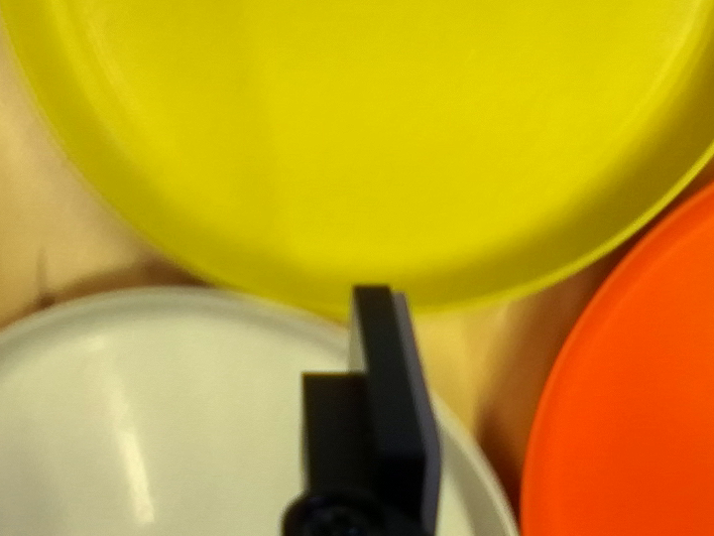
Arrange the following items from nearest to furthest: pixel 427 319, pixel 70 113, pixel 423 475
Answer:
pixel 423 475
pixel 70 113
pixel 427 319

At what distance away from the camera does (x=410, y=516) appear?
0.108 m

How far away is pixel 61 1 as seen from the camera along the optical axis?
34.5 centimetres

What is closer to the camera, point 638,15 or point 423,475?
point 423,475

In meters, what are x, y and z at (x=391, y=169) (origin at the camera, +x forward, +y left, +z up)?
(0.360, -0.011, 0.033)

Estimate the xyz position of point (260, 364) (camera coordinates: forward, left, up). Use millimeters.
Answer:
(373, 35, -35)

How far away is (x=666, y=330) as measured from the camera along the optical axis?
1.223 ft

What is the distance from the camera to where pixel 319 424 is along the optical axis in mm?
124

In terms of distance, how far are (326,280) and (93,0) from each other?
0.399ft

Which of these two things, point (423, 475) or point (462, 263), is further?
point (462, 263)

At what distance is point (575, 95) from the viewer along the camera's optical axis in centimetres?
35.7

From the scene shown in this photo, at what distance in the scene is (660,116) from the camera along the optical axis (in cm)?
35.6

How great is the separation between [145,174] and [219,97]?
36 mm

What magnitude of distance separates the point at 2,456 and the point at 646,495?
236 millimetres

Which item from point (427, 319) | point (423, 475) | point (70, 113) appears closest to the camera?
point (423, 475)

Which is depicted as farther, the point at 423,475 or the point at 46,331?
the point at 46,331

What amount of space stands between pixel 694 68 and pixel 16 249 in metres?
0.237

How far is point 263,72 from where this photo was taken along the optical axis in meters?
0.353

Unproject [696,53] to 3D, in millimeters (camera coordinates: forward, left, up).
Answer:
(354, -108, 69)

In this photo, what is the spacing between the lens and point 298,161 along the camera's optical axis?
0.359 m

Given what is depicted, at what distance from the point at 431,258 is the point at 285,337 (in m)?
0.058

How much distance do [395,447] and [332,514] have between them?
1.0cm

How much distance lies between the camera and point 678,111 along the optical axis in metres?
0.353
